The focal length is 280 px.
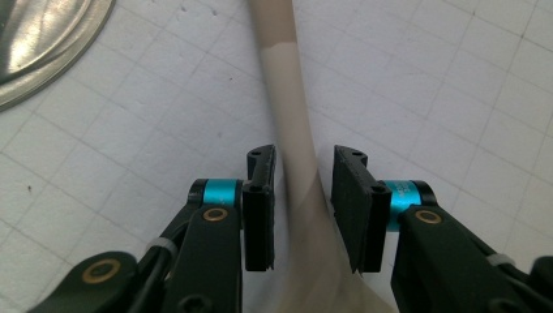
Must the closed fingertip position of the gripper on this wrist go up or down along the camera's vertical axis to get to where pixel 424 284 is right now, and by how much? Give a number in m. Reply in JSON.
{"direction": "down", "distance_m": 0.018}

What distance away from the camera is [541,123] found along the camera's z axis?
0.121m

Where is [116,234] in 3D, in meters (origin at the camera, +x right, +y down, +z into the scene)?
(-0.061, 0.030, 0.107)

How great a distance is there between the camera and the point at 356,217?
0.075 metres

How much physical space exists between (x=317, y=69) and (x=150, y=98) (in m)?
0.072

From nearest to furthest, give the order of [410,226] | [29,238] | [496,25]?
1. [410,226]
2. [29,238]
3. [496,25]

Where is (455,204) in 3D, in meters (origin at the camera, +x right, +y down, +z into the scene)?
(0.072, 0.019, 0.112)

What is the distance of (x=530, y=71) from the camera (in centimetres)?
12.6

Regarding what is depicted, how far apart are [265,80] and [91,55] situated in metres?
0.076

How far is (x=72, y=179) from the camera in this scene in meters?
0.111

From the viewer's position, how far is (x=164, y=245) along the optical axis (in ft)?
0.206

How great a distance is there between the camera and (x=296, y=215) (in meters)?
0.095

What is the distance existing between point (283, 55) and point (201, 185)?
0.238 ft

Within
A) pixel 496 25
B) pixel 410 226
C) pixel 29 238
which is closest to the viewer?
pixel 410 226

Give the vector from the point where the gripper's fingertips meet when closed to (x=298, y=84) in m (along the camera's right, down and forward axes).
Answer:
(-0.001, -0.038, 0.007)

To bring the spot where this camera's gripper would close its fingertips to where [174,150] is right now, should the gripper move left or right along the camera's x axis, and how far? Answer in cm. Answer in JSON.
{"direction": "left", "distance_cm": 5.1}

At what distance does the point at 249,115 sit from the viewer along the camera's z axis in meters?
0.118

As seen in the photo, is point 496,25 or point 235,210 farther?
point 496,25

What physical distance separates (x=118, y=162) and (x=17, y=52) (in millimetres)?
63

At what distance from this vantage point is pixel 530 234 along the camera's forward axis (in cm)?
11.1

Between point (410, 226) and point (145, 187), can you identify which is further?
point (145, 187)

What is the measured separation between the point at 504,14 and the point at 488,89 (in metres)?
0.040

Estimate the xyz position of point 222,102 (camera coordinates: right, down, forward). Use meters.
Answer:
(-0.023, -0.023, 0.119)

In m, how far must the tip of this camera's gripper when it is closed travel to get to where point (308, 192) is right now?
0.018

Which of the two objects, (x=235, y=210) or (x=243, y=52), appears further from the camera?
(x=243, y=52)

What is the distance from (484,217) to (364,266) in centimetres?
7.1

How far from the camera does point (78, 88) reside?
0.390 ft
